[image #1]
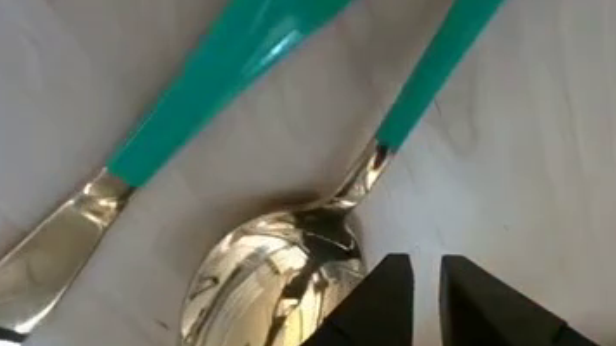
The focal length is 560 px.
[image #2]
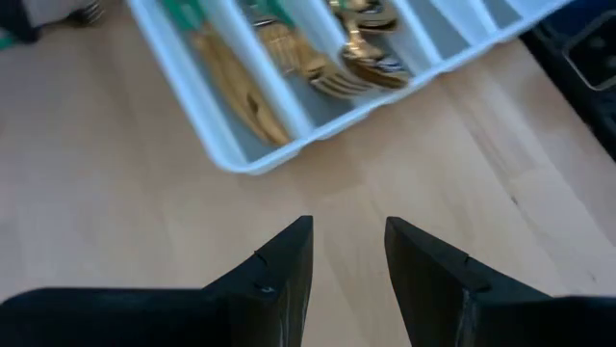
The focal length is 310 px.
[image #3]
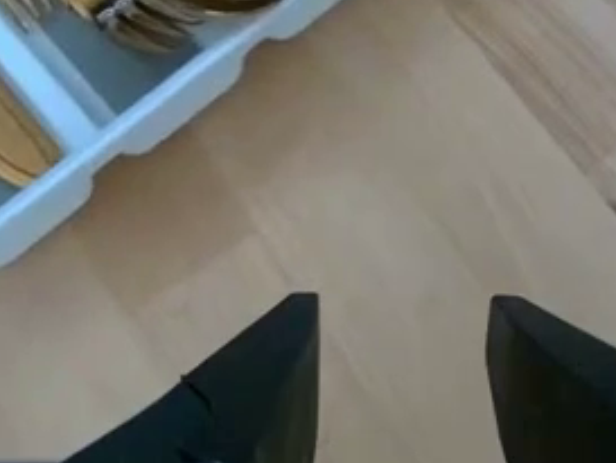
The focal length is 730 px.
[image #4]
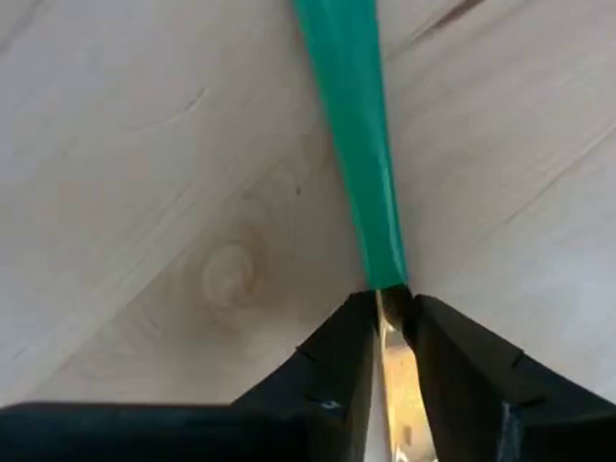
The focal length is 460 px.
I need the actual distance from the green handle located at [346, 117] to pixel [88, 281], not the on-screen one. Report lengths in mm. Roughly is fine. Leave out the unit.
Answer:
64
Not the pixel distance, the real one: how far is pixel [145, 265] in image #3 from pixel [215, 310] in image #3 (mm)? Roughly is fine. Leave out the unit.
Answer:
26
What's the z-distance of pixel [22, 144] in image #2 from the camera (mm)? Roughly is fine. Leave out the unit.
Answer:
227
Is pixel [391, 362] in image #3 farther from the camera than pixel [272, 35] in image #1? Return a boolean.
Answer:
True
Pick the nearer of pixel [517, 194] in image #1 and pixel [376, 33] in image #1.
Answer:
pixel [376, 33] in image #1
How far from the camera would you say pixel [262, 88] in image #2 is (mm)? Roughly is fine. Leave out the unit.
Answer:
237
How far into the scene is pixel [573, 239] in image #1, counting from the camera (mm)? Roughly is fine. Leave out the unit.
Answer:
138
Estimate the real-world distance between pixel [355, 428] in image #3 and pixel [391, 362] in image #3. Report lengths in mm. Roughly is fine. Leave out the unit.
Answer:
21
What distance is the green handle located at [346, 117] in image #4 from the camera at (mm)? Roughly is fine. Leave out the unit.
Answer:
89
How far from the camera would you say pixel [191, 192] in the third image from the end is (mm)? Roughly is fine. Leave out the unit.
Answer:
221
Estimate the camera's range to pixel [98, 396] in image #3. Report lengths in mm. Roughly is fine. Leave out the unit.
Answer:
213
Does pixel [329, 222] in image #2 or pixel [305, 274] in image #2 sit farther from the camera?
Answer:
pixel [329, 222] in image #2
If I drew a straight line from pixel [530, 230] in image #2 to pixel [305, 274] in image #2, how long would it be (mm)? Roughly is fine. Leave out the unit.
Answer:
209
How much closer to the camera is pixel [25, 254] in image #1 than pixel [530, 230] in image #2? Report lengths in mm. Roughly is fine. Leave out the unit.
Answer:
75
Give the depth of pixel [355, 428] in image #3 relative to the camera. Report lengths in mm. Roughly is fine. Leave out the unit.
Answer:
210
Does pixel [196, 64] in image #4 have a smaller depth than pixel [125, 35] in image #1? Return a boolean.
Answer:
True
